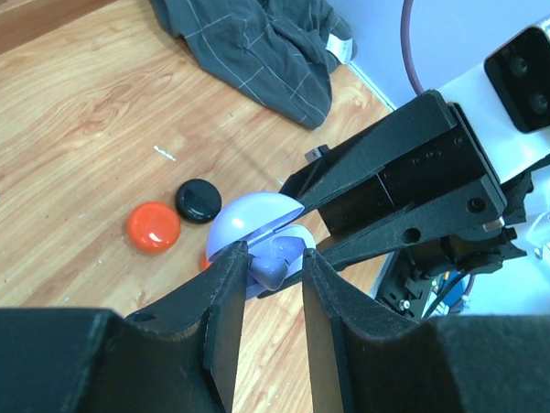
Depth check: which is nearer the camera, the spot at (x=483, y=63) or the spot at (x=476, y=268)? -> the spot at (x=483, y=63)
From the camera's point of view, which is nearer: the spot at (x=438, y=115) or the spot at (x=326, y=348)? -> the spot at (x=326, y=348)
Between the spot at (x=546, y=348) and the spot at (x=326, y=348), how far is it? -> ~4.4 cm
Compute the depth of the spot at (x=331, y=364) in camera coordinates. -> ~6.4 cm
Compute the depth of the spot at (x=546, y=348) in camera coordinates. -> ~3.2 cm
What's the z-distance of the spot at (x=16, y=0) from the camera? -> ~31.6 cm
